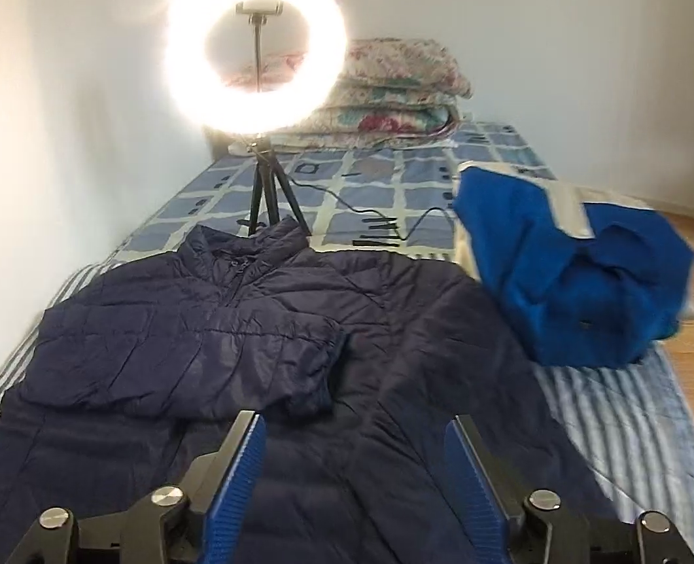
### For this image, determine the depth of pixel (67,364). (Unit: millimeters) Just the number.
432

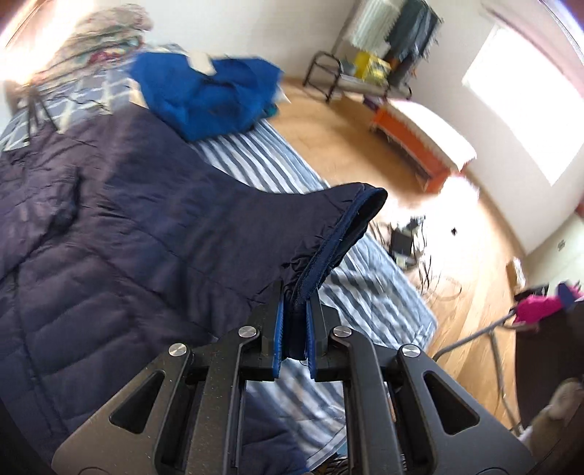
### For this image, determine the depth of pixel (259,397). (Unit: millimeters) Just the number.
199

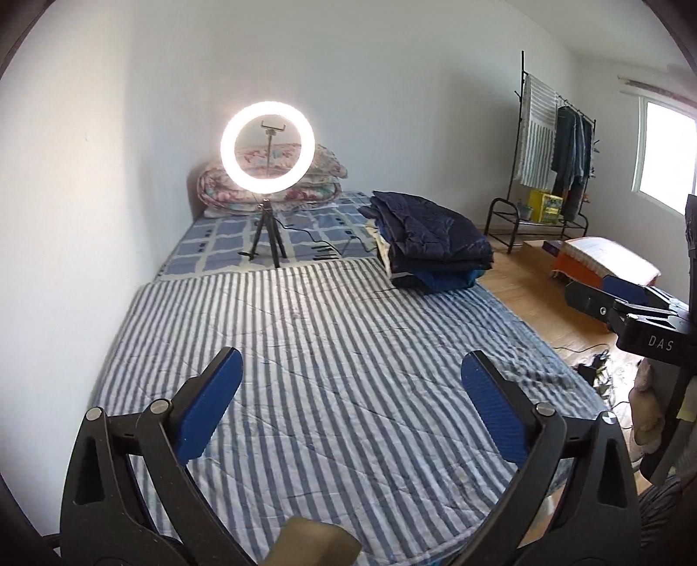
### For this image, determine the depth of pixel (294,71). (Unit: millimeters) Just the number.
1336

